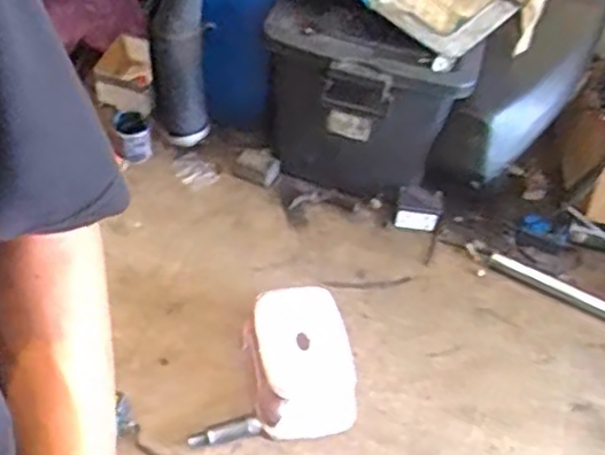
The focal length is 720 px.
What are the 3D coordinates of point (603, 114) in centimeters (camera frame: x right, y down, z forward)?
(73.8, -27.5, 179.3)

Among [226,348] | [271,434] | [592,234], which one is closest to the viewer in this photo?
[271,434]

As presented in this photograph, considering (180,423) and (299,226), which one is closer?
(180,423)

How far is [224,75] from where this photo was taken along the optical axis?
6.575 ft

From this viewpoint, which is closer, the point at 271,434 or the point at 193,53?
the point at 271,434

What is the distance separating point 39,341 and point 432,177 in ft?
5.108

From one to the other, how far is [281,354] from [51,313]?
1.104m

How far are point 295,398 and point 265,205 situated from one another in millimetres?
665

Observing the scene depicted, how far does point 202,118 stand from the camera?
1.983 metres

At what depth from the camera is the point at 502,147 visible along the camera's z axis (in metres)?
1.834

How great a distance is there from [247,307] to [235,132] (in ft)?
1.920

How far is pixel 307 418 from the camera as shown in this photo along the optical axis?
1420 millimetres

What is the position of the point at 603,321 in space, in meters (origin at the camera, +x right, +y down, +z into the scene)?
(0.713, 0.223, 1.697)

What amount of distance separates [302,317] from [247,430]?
26.0 cm

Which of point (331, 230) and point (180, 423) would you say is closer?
point (180, 423)

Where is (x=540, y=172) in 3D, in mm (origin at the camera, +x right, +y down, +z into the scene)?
(645, -146, 1970)

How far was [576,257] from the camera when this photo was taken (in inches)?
70.36

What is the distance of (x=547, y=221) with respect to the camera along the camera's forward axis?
1.825 meters

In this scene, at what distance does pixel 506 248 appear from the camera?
1.839 meters

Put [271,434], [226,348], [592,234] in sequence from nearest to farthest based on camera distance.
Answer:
[271,434], [226,348], [592,234]

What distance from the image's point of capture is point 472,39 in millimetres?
1582

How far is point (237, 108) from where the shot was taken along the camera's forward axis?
2.057m

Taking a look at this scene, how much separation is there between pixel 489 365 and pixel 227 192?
0.830m
